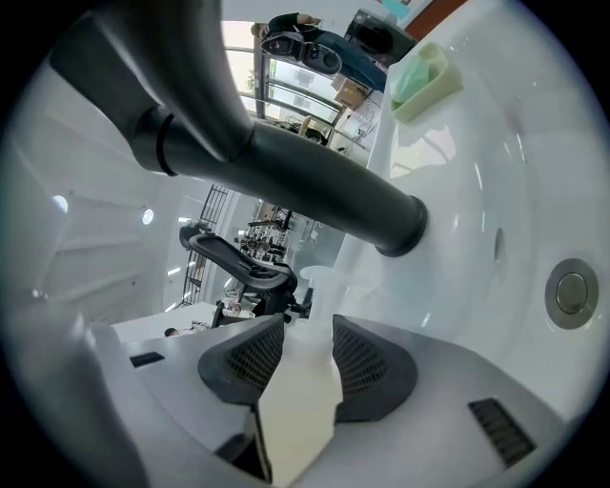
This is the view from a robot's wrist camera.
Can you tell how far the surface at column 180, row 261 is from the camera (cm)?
490.4 cm
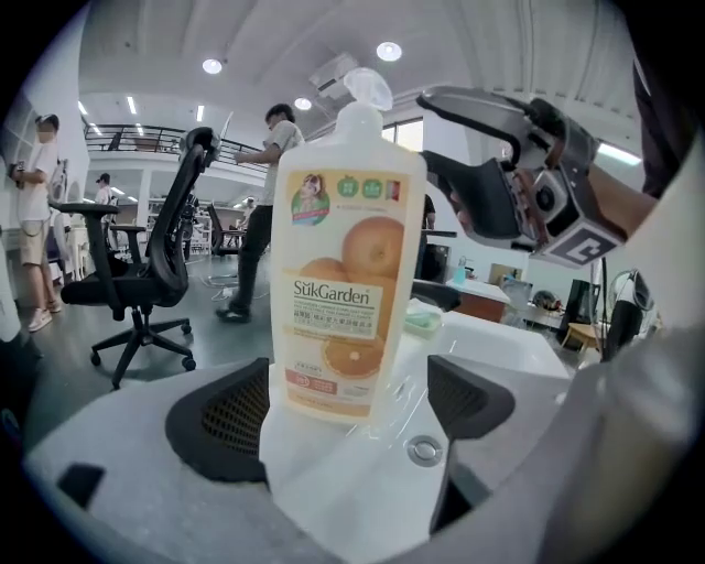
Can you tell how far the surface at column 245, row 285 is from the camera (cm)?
109.5 cm
